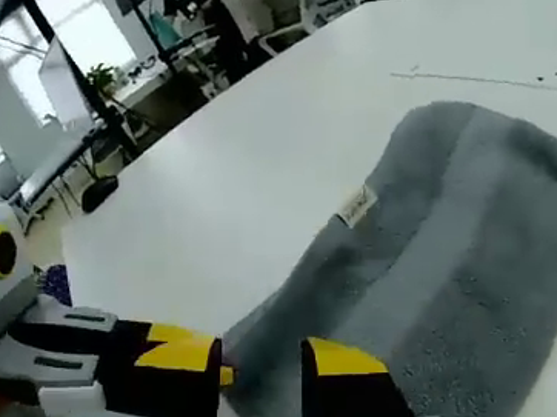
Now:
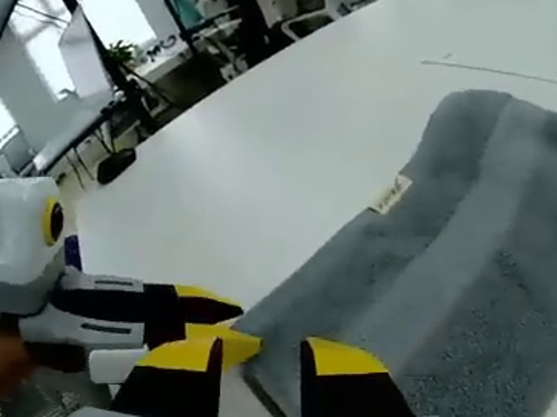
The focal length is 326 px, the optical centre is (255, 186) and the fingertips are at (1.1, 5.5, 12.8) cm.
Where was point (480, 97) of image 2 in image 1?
[445, 110]
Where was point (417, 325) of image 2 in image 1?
[380, 345]
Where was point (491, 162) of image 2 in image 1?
[454, 178]
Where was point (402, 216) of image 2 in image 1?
[366, 234]
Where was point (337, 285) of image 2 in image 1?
[304, 306]
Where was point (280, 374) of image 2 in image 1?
[260, 399]
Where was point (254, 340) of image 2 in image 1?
[227, 370]
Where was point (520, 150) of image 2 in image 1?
[484, 162]
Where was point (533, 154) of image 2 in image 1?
[497, 166]
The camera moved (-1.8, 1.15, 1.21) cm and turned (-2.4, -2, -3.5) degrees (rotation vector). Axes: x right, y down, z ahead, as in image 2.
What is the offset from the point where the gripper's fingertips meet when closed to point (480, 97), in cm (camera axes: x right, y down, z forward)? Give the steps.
In image 1: (445, 110)
Lens distortion: too large to triangulate
Depth by eye ≈ 22.5 cm
Right of the camera ≈ 19.6 cm
Down from the camera ≈ -7.7 cm
From the fingertips = (right, down, depth) − fingertips = (19.6, -7.7, 22.5) − (1.1, 5.5, 12.8) = (18.5, -13.2, 9.7) cm
If I closed now, would that point be between the fingertips? no
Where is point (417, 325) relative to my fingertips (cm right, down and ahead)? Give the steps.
In image 1: (380, 345)
Lens distortion: too large to triangulate
Depth by eye ≈ 15.8 cm
Right of the camera ≈ 9.3 cm
Down from the camera ≈ 8.0 cm
From the fingertips = (right, down, depth) − fingertips = (9.3, 8.0, 15.8) − (1.1, 5.5, 12.8) = (8.2, 2.5, 3.0) cm
If I closed now, would that point be between the fingertips? no
